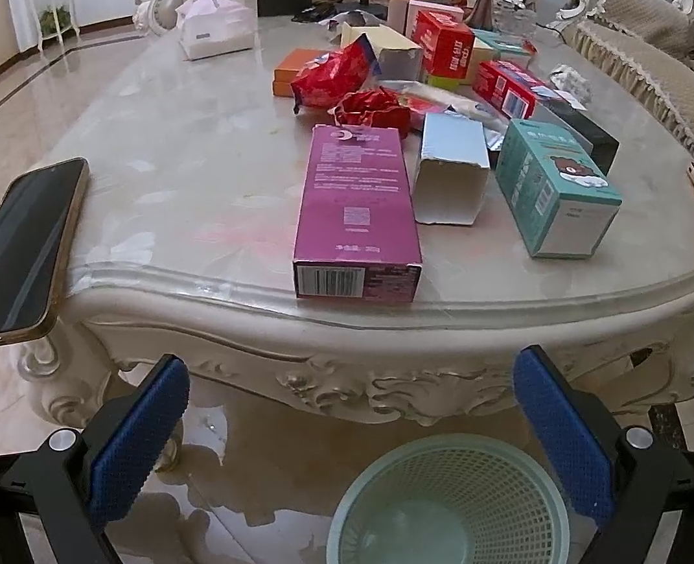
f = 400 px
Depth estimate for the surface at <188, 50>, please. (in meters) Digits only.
0.410

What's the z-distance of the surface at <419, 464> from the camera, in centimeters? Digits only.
41.7

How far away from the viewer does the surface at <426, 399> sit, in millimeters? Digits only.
317

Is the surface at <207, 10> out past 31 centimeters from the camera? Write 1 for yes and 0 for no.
1

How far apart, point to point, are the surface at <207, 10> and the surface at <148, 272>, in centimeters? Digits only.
39.0

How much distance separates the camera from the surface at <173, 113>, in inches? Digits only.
12.6

